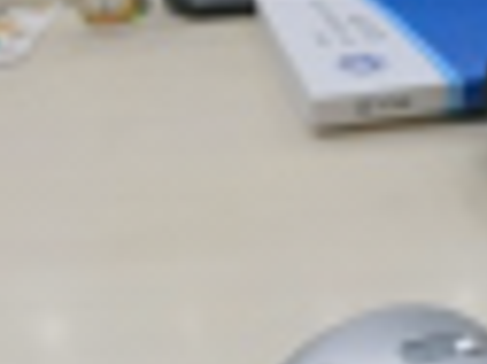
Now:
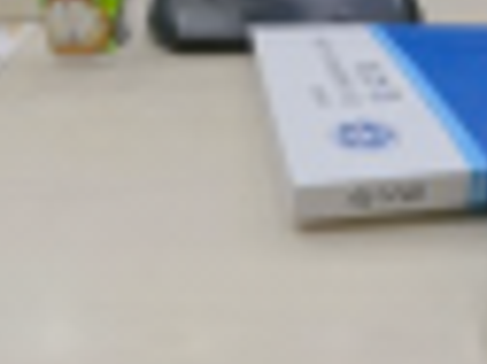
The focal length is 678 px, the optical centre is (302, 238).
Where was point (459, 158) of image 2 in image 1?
[437, 75]
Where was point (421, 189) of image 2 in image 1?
[409, 99]
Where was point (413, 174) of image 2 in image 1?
[402, 86]
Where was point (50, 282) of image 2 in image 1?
[124, 183]
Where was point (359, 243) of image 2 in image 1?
[364, 143]
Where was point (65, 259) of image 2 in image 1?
[133, 167]
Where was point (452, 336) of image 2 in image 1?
[442, 199]
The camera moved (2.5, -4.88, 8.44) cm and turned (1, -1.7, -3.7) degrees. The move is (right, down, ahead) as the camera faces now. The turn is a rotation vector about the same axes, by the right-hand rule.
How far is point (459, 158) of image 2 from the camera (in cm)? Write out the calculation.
Same point in image 1: (437, 75)
Lens distortion: too large to triangulate
Depth ≈ 31.9 cm
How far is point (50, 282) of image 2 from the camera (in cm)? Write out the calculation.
Same point in image 1: (124, 183)
Lens distortion: too large to triangulate
Depth ≈ 28.0 cm
